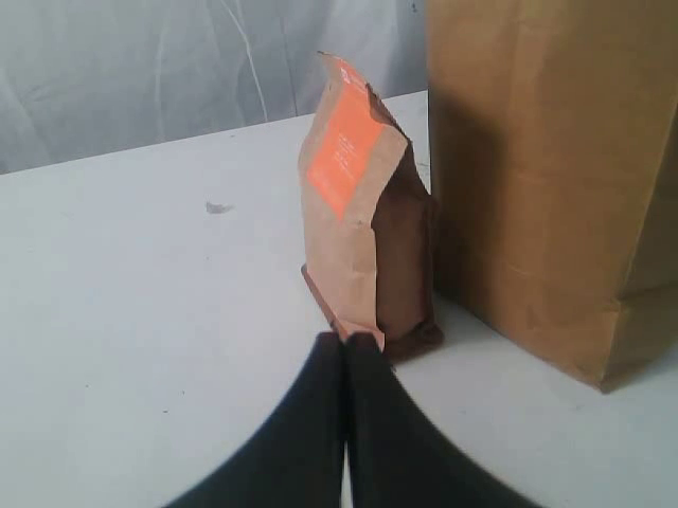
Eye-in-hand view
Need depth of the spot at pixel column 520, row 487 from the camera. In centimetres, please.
26.0
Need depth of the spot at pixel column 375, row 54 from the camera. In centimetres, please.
78.1
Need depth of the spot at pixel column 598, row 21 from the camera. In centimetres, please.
21.1
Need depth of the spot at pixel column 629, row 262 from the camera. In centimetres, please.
25.2
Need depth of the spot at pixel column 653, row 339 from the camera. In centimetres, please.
29.2
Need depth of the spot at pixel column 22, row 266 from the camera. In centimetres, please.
49.2
